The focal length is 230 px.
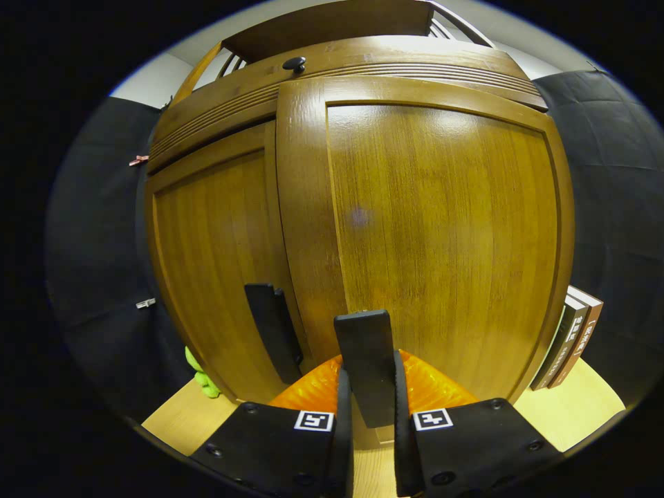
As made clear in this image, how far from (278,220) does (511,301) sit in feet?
0.86

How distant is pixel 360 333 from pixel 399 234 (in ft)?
0.31

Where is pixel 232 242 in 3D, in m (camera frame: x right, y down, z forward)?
(-0.110, -0.009, 0.226)

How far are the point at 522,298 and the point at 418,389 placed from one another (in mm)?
195

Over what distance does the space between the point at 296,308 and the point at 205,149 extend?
0.764 ft

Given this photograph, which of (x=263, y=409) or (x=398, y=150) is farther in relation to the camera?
(x=398, y=150)

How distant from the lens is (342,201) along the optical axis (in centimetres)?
16.3

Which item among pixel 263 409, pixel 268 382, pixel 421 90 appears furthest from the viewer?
pixel 268 382

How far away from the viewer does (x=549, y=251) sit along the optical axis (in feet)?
0.52

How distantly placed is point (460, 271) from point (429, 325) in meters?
0.07

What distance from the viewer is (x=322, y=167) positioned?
0.14 meters

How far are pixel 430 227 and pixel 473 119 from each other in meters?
0.13

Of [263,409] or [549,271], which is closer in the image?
[263,409]

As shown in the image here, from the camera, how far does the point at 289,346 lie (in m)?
0.20

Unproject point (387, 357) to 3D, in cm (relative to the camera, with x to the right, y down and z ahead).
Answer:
(3.0, 7.3, 11.2)

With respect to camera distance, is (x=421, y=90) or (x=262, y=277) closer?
(x=421, y=90)

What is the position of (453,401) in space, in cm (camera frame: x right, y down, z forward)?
(4.8, 7.4, 6.2)

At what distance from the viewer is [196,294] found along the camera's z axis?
0.26m

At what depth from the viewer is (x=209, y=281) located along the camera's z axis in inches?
9.74

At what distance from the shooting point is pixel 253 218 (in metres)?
0.21

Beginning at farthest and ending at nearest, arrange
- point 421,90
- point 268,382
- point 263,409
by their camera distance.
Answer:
point 268,382, point 421,90, point 263,409

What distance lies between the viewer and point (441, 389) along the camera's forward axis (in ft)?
0.25

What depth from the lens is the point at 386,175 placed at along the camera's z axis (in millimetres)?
159
